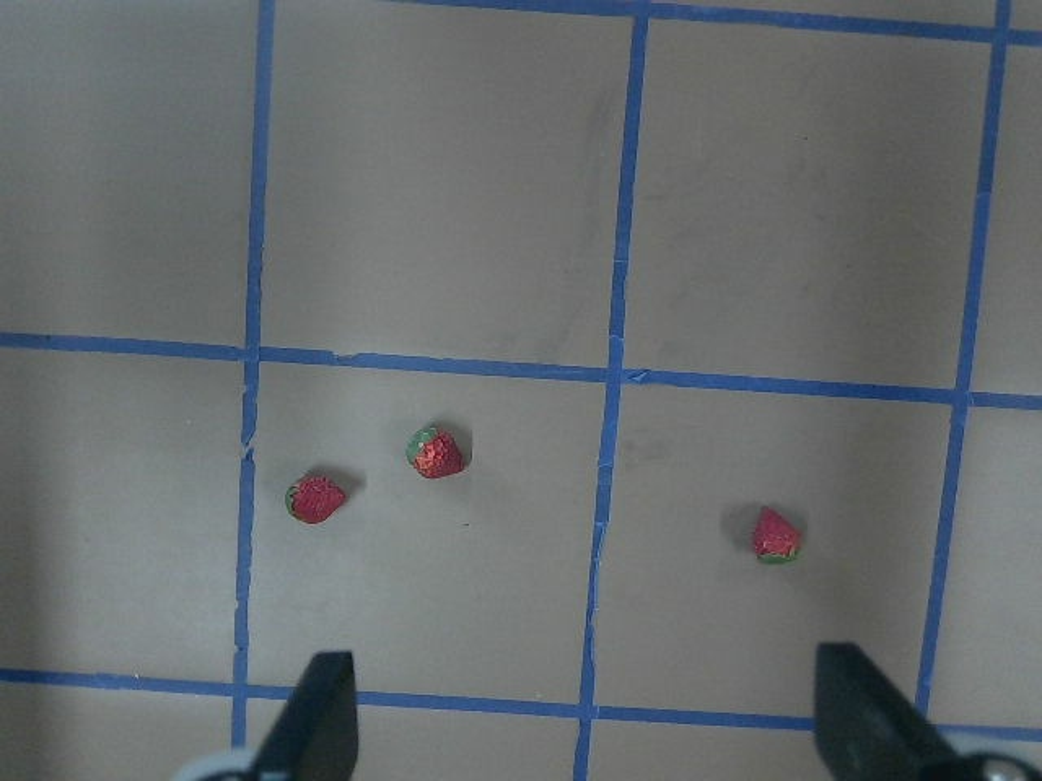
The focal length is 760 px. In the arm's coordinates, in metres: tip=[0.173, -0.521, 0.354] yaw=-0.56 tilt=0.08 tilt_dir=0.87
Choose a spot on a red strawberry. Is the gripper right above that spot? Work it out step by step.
Red strawberry: at (775, 537)
Going straight down, the gripper lands at: (542, 463)
Error right in the picture ~ 0.150 m
Error up in the picture ~ -0.050 m
Picture right, in the arm's axes = (cos(yaw), sin(yaw)) = (cos(-0.56), sin(-0.56)) = (0.847, -0.531)
Picture up, in the arm's axes = (-sin(yaw), cos(yaw)) = (0.531, 0.847)
Move = error right * picture right + error up * picture up = 0.150 * (0.847, -0.531) + (-0.050) * (0.531, 0.847) = (0.100, -0.122) m
Goal = tip + move = (0.173, -0.521) + (0.100, -0.122) = (0.273, -0.643) m
Length of the move = sqrt(0.100**2 + (-0.122)**2) = 0.158 m
Lined up (within 0.02 m)? 0.158 >= 0.02, so no
